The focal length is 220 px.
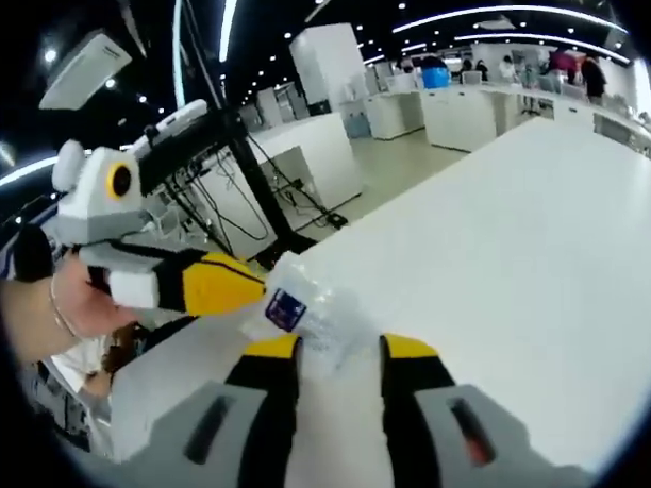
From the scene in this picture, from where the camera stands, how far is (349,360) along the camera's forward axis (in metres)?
0.120

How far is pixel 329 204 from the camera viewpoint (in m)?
1.852

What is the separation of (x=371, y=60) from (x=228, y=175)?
4552 millimetres

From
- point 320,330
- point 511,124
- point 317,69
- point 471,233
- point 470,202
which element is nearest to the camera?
point 320,330

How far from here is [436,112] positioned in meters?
1.964

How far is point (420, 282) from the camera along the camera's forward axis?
0.476 feet

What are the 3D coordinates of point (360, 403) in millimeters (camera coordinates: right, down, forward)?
(17, 86, 96)

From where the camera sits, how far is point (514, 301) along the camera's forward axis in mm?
100

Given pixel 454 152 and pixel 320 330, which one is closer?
pixel 320 330

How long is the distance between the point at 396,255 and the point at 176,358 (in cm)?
23.1

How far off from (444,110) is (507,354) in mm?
2632

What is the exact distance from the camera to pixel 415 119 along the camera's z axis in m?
2.885

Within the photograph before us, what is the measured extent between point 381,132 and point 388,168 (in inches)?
46.75

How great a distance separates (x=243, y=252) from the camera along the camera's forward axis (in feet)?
5.454

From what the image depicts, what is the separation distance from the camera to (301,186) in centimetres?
188.7

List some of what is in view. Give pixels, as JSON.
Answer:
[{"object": "single clear bottle", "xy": [310, 313]}]

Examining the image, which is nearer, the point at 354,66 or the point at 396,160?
the point at 396,160

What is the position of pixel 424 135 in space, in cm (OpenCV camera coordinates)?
(145.6, -160.4, 277.6)
